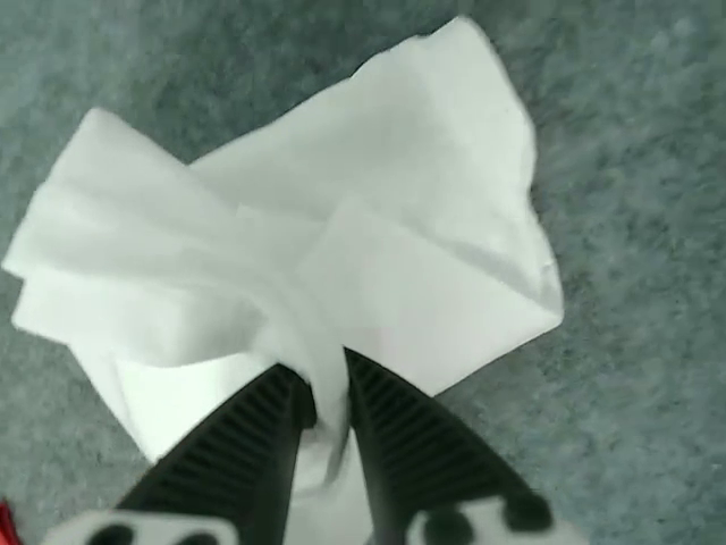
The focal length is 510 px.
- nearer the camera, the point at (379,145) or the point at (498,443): the point at (379,145)
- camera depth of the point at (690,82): 19.6 centimeters
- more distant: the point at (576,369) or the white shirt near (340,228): the point at (576,369)
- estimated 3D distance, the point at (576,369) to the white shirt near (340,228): 12.2 centimeters
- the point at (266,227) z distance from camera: 17.2 centimeters
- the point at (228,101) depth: 20.2 centimeters
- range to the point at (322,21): 19.6 centimeters
